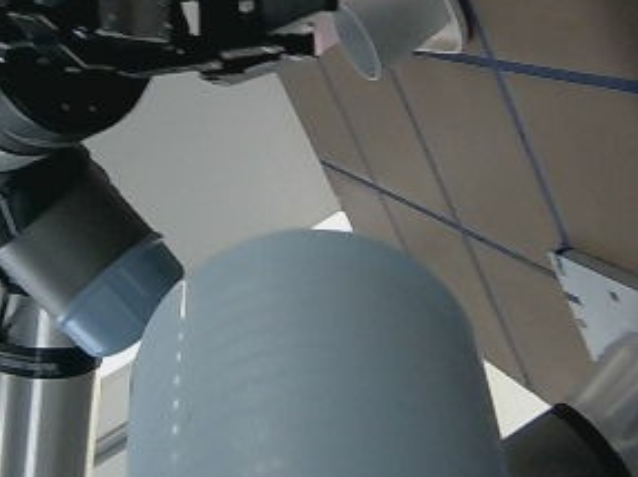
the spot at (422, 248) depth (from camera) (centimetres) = 138.1
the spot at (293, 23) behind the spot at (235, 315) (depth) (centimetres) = 23.3
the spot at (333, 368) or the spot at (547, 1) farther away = spot at (547, 1)
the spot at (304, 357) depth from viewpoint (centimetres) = 16.3
